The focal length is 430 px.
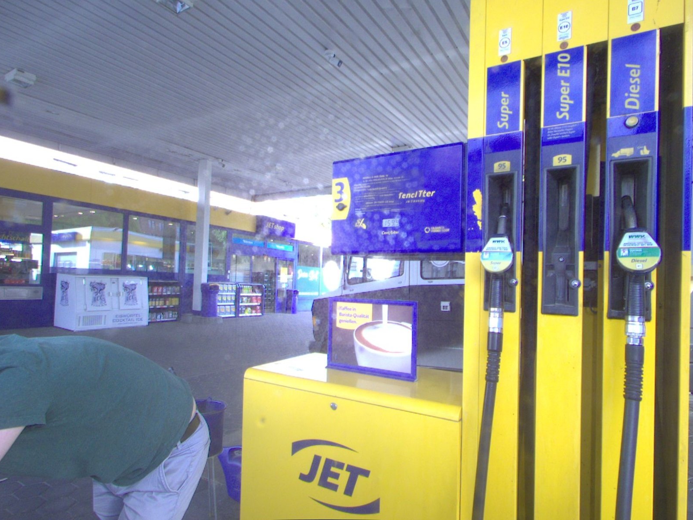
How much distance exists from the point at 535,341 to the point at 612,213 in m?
4.14

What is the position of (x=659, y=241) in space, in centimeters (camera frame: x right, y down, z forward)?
(75, -4, 105)

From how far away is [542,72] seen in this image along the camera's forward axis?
44.6 inches

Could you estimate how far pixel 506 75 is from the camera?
1.18m

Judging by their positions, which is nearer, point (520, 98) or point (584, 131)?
point (584, 131)

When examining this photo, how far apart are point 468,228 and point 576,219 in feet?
1.00

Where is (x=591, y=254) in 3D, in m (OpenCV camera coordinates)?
(0.71, -0.01, 1.25)

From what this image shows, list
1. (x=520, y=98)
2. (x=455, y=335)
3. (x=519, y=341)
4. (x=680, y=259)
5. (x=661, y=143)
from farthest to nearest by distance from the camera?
(x=455, y=335), (x=519, y=341), (x=520, y=98), (x=661, y=143), (x=680, y=259)

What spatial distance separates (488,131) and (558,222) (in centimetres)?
32

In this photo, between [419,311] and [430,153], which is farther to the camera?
[419,311]

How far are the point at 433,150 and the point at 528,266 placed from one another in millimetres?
493

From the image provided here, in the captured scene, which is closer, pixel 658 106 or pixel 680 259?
pixel 680 259

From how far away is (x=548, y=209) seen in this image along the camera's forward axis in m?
1.22

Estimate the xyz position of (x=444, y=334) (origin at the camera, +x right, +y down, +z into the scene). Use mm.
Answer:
(1261, 900, 5362)

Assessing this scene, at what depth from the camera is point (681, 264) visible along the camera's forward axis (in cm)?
107

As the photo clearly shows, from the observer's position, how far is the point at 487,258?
128 centimetres

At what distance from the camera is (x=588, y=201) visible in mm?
1165

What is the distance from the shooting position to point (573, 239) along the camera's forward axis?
128cm

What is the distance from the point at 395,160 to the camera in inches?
62.0

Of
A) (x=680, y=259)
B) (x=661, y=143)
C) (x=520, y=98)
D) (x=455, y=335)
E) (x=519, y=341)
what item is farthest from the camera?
(x=455, y=335)

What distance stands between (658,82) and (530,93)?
0.31 m

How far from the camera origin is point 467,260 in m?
1.23

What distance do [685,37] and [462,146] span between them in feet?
1.90
